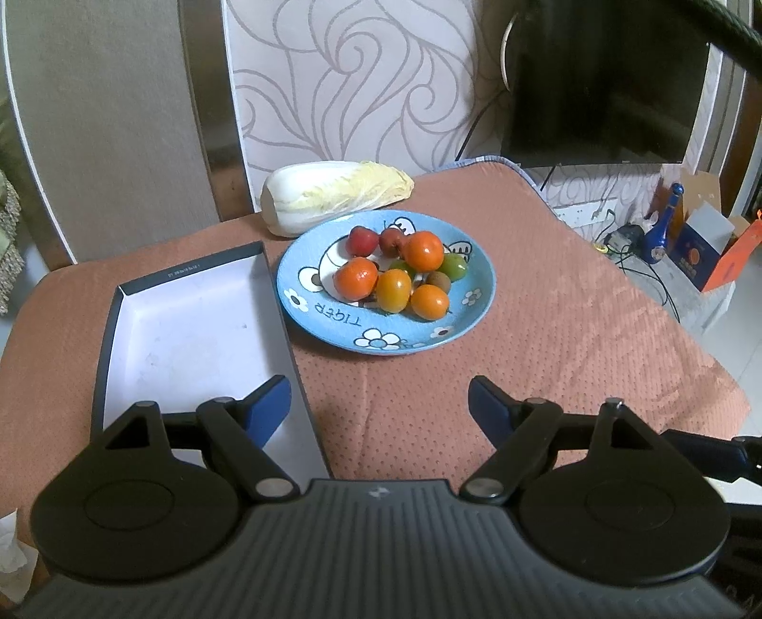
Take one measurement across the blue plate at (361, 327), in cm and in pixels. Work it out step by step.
Real span ≈ 19.6 cm
Edge pixels: (276, 282), (495, 282)
Apparent span = 495 - 276 = 219 px
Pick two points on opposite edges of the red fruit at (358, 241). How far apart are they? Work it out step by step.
Real span ≈ 2.9 cm
Edge pixels: (348, 237), (375, 248)
Apparent span = √((375 - 348)² + (248 - 237)²) = 29 px
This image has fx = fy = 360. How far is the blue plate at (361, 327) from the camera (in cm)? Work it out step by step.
Distance = focal length × real span / apparent span = 360 × 19.6 / 219 = 32.2 cm
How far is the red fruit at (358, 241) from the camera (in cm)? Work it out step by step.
Distance = focal length × real span / apparent span = 360 × 2.9 / 29 = 36.0 cm
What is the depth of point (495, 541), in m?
0.046
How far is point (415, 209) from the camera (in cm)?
45.5
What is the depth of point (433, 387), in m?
0.265
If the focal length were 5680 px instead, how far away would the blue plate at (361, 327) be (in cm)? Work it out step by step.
Distance = focal length × real span / apparent span = 5680 × 19.6 / 219 = 508.3 cm
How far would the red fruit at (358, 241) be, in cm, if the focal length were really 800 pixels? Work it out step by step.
Distance = focal length × real span / apparent span = 800 × 2.9 / 29 = 80.0 cm
